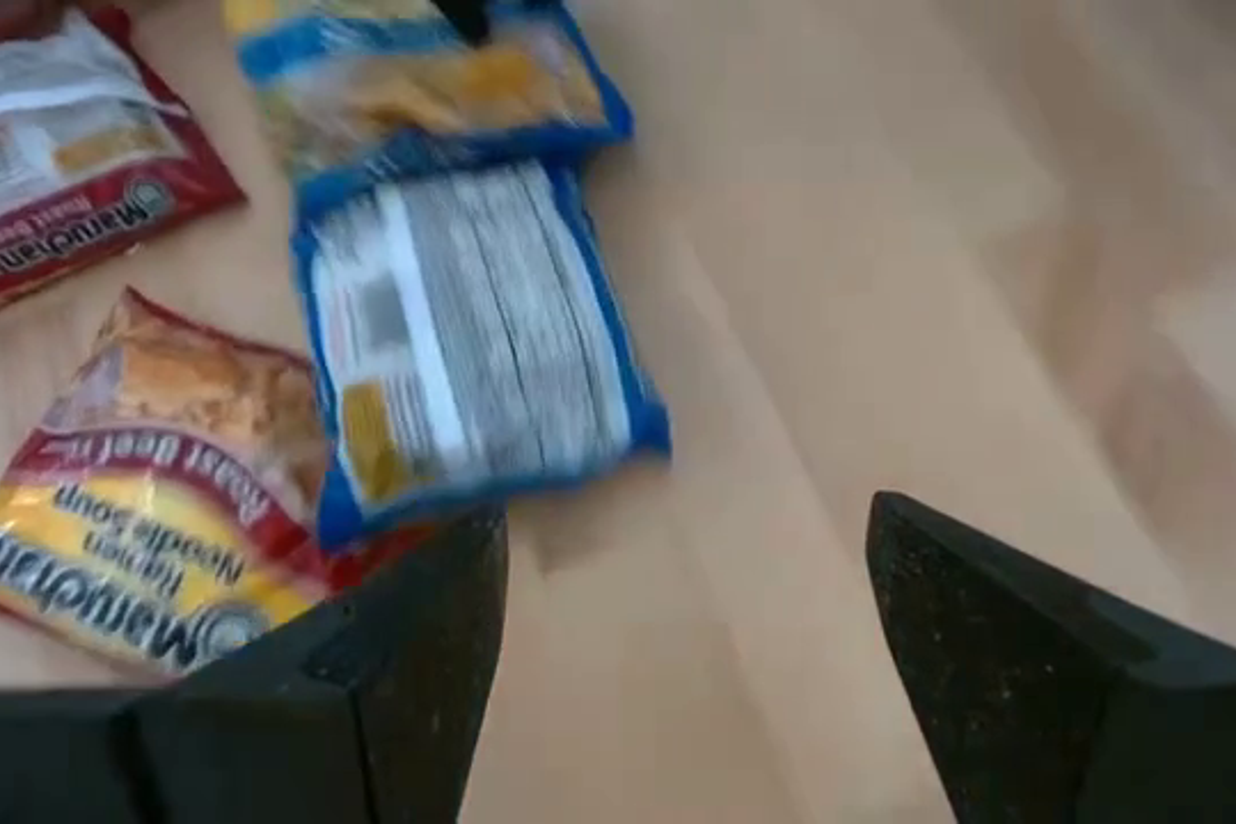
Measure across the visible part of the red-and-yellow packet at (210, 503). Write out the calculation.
True size ≈ 11.0 cm
Opposite edges: (121, 662), (294, 355)
Apparent size = √((294 − 121)² + (662 − 355)²) = 352 px
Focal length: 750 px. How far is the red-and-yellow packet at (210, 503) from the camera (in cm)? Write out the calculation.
Depth = focal length × true size ÷ apparent size = 750 × 11.0 ÷ 352 = 23.4 cm
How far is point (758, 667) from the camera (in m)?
0.230
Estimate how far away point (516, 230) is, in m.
0.253
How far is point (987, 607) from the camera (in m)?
0.076
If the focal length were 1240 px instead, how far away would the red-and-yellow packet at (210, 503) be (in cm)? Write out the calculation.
Depth = focal length × true size ÷ apparent size = 1240 × 11.0 ÷ 352 = 38.8 cm
